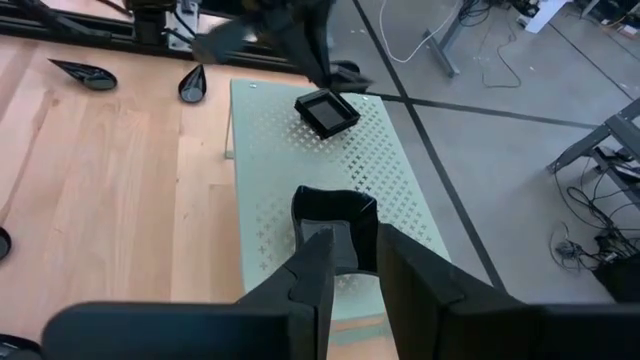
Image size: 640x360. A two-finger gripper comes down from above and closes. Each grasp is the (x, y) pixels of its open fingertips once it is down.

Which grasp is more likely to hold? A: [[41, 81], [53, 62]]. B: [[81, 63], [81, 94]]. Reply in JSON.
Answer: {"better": "B", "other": "off_balance"}

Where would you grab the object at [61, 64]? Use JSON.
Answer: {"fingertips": [[73, 89], [120, 75]]}

